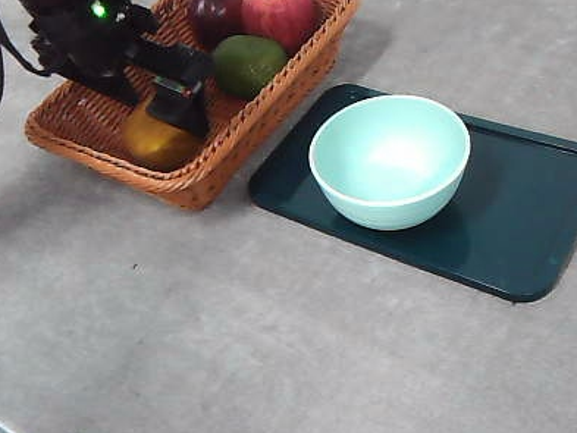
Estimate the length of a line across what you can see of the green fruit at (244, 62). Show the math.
Real size ≈ 6.2 cm
Endpoints: (220, 88), (268, 38)
Apparent size = √((268 − 220)² + (88 − 38)²) = 69 px
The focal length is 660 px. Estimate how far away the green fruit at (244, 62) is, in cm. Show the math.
Distance from the camera = focal length × real size ÷ apparent size = 660 × 6.2 ÷ 69 = 59.3 cm
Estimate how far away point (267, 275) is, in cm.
51.6
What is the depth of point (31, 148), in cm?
64.6
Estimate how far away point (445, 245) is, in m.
0.504
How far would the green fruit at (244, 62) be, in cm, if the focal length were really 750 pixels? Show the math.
Distance from the camera = focal length × real size ÷ apparent size = 750 × 6.2 ÷ 69 = 67.4 cm
